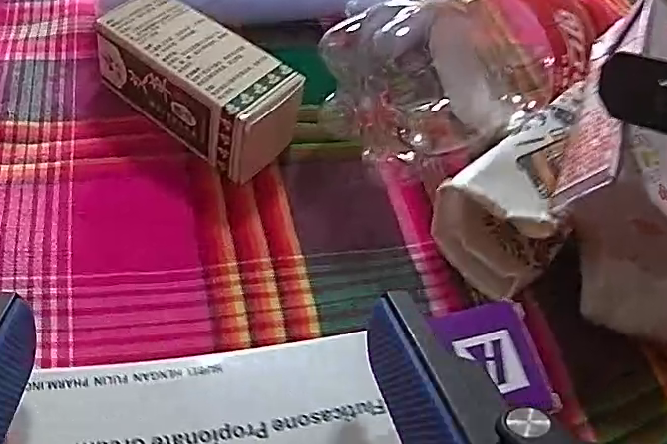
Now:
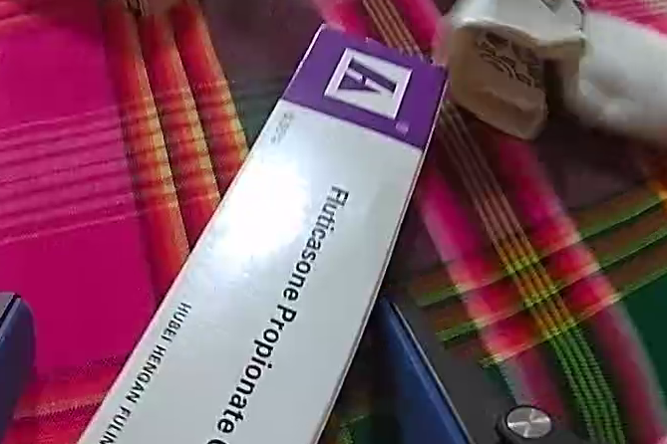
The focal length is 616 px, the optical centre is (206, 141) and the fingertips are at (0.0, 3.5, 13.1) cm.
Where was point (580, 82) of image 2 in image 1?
[587, 272]
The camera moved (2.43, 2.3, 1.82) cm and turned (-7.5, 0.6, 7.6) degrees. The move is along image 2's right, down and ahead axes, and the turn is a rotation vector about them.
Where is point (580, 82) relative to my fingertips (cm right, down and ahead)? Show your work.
Match in image 1: (587, 272)
Lens distortion: too large to triangulate
Estimated depth ~ 14.6 cm
Right of the camera ~ 10.3 cm
Down from the camera ~ -1.6 cm
Offset = (right, down, depth) - fingertips = (10.3, -1.6, 14.6) - (0.0, 3.5, 13.1) = (10.3, -5.1, 1.5) cm
Between the fingers? no
